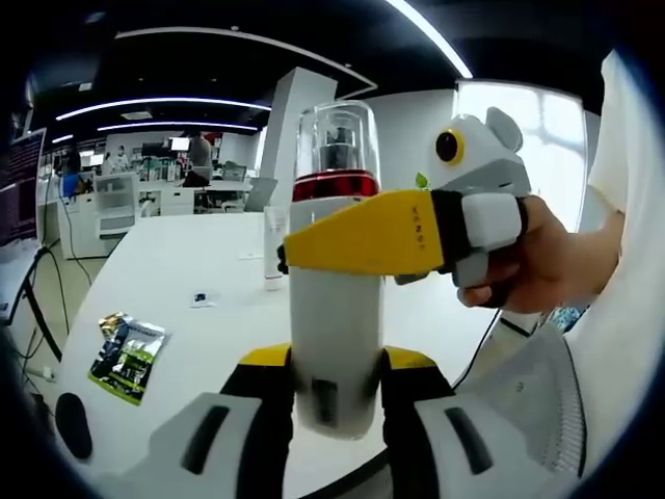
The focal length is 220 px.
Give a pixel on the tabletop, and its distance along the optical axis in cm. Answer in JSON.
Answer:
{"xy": [187, 260], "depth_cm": 50.4}

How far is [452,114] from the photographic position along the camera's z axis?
2082mm

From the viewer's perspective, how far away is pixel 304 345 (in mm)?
83

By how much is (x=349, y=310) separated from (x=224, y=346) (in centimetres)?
30.1

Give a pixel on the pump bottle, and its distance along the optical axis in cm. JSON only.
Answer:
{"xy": [335, 311], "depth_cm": 7.8}

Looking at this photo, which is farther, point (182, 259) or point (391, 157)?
point (391, 157)

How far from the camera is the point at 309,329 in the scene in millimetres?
81

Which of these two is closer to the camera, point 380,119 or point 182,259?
point 182,259

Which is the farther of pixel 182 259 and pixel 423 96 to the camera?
pixel 423 96

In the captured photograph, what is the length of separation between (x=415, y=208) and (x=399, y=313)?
0.449 m

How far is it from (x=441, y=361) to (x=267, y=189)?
215.9 centimetres

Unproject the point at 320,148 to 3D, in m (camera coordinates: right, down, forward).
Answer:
(-0.007, -0.044, 0.088)

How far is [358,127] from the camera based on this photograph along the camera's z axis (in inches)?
3.54

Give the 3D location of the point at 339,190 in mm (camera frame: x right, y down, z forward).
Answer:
(1, -23, 83)

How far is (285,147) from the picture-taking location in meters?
2.667

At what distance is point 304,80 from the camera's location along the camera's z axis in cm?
238.7

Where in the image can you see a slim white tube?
[274,244]

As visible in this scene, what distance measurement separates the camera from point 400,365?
8.5 cm

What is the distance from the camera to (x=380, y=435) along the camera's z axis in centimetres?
19.2

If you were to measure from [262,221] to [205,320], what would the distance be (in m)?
0.736
